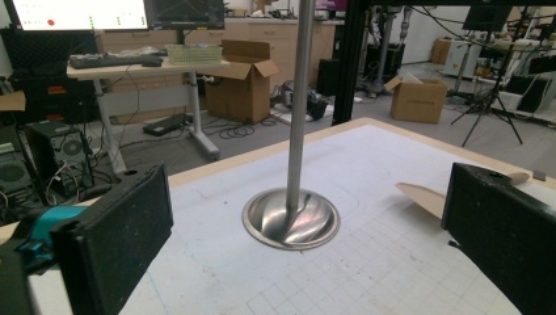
The offset in depth of the point at (x=357, y=116) relative to the point at (x=374, y=145) is 2.20 m.
The image puts the point at (x=8, y=74) at a depth of 2.17 m.
The distance between the lens and the point at (x=464, y=112) is 2.99 m.
The z-distance from the camera to the point at (x=238, y=117) is 2.60 m.
Going straight from the point at (x=219, y=105) to the point at (x=374, y=145) covers 2.13 m.
Looking through the camera, the point at (x=64, y=22) is about 1.73 m away.
The point at (x=219, y=105) is at a depth of 2.62 m.
